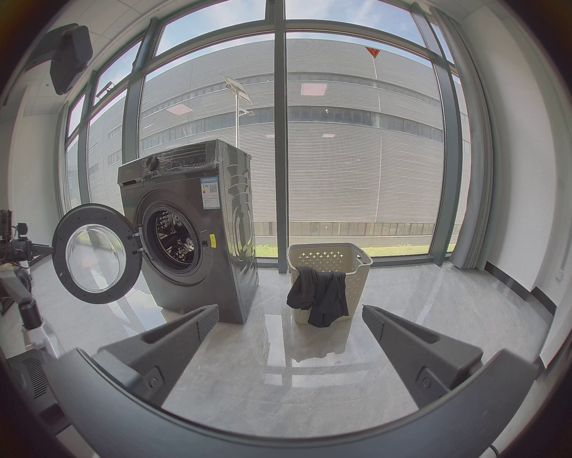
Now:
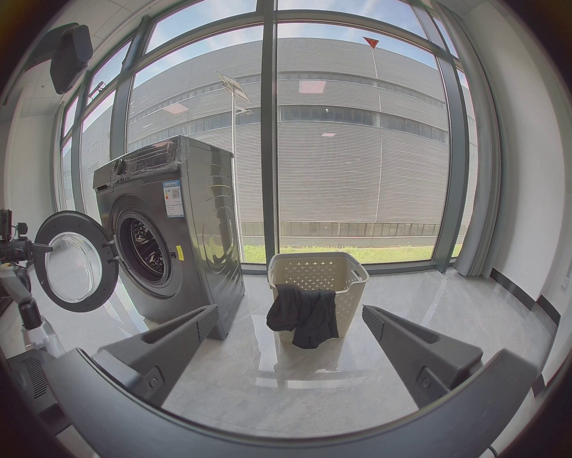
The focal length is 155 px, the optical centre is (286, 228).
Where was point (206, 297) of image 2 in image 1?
[233, 281]
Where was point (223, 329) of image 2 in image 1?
[243, 314]
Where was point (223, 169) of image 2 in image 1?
[245, 169]
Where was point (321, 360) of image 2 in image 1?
[333, 338]
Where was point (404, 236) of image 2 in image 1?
[403, 231]
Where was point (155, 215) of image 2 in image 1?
[190, 207]
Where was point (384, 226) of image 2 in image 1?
[383, 226]
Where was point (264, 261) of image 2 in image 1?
[275, 255]
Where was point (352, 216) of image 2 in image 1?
[355, 213]
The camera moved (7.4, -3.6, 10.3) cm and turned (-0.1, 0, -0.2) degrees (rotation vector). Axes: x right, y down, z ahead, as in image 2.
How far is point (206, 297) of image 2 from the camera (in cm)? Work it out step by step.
In image 1: (233, 281)
Lens distortion: too large to triangulate
Estimated depth ≈ 50.9 cm
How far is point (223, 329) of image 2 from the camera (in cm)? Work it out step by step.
In image 1: (243, 314)
Lens distortion: too large to triangulate
Estimated depth ≈ 60.1 cm
